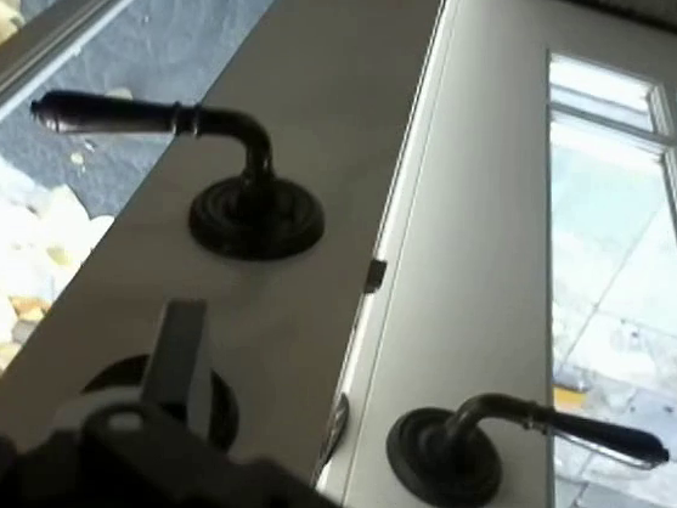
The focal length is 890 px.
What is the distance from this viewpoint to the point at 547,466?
537 millimetres

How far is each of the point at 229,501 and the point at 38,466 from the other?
3.4cm

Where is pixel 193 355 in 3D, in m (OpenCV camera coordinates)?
(-0.022, 0.016, 0.136)

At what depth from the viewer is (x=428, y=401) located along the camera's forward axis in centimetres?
54.8

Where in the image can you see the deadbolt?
(227, 410)

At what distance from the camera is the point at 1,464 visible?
0.344 ft

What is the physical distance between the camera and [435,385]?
0.561 metres

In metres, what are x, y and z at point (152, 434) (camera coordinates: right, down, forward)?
(-0.024, 0.023, 0.113)

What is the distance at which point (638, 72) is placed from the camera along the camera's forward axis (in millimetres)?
1077

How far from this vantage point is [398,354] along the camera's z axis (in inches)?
22.63

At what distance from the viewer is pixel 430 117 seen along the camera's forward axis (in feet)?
2.818

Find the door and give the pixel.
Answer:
(340, 101)

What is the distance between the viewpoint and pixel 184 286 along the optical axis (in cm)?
33.4
